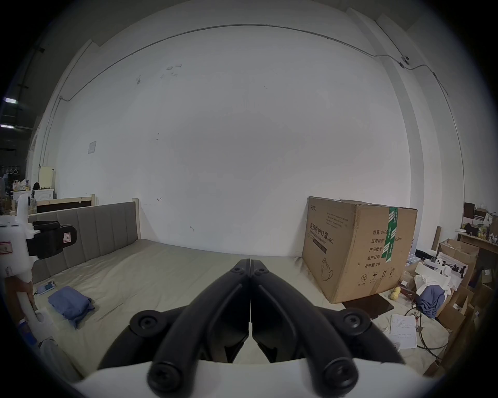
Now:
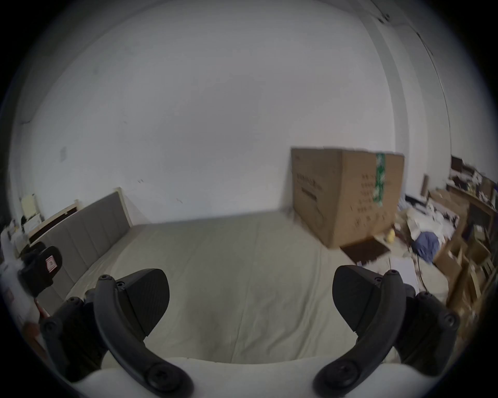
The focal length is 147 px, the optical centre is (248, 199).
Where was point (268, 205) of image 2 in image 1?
[278, 252]
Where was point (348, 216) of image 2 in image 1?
[354, 271]
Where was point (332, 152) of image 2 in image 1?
[347, 206]
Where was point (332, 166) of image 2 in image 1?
[346, 220]
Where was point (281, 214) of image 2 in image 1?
[289, 261]
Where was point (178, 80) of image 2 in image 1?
[213, 114]
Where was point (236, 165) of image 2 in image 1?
[254, 206]
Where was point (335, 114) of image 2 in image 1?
[355, 168]
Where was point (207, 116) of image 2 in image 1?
[234, 154]
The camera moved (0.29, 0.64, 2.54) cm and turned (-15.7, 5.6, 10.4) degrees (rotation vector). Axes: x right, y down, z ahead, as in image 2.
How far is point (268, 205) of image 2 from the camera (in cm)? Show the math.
Match in image 1: (278, 252)
Lens distortion: small
Without the rotation = (278, 252) rotated by (15.7, -5.6, -10.4) degrees = (267, 205)
Parallax in x = 267 - 268 = -1 px, too small to triangulate
Depth ≈ 120.8 cm
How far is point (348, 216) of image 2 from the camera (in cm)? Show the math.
Match in image 1: (354, 271)
Lens distortion: too large to triangulate
Depth ≈ 59.0 cm
